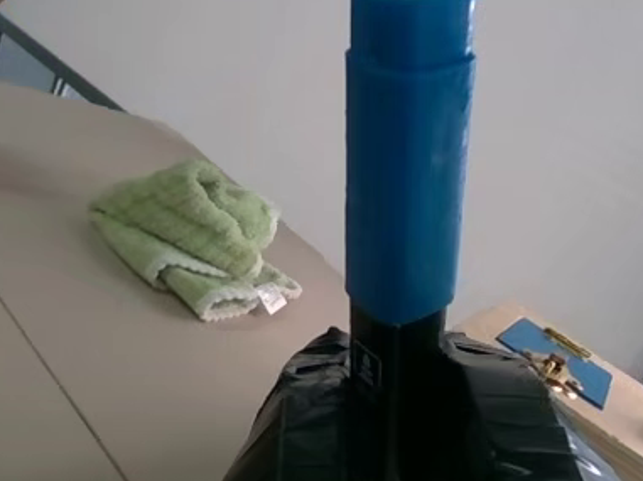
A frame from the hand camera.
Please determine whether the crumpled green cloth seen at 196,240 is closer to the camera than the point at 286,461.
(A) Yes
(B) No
B
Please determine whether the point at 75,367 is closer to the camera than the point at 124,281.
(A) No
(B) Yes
B
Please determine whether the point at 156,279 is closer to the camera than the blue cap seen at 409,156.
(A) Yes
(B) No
B
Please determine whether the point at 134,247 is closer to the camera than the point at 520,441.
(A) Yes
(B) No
B
